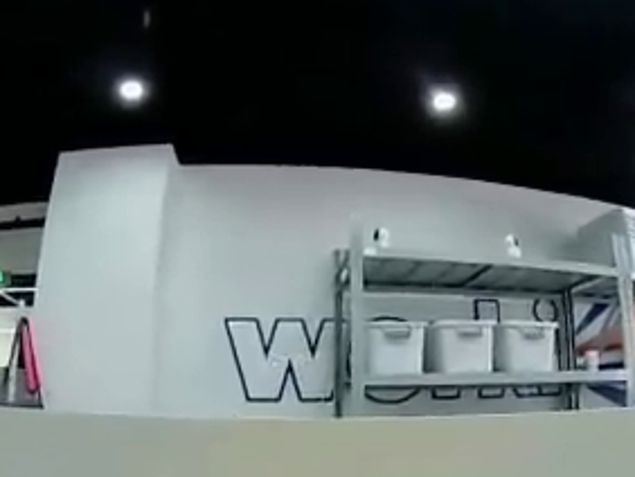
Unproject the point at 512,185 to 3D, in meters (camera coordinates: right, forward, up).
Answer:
(1.326, 3.095, 0.411)

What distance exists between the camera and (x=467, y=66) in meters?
2.521

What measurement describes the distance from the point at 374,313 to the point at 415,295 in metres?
0.265

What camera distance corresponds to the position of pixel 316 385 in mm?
2453

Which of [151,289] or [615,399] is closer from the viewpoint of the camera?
[151,289]

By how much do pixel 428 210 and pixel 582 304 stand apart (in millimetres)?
1147

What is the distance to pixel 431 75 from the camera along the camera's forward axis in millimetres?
2603

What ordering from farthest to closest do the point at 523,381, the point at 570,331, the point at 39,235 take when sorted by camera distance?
the point at 39,235, the point at 570,331, the point at 523,381

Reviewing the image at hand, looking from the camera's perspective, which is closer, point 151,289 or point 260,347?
point 151,289

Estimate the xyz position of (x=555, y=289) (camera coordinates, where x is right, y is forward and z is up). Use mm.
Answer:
(1403, 2562, -246)

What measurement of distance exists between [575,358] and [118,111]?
326.1 cm

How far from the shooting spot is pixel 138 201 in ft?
8.055

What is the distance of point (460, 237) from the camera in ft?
9.330

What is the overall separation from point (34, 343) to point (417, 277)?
205.3 cm

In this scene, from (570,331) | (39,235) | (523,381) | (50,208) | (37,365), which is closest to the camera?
(523,381)

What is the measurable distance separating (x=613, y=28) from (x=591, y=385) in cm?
212.5

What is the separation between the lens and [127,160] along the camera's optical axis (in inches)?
100.11

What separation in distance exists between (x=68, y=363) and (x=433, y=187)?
2.346 metres

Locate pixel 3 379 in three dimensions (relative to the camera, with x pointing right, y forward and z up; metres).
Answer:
(-1.592, 1.938, -0.612)

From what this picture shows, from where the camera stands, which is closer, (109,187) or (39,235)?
(109,187)

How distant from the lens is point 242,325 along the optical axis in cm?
253.5

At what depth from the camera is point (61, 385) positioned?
81.41 inches

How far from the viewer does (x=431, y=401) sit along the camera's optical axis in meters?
2.463
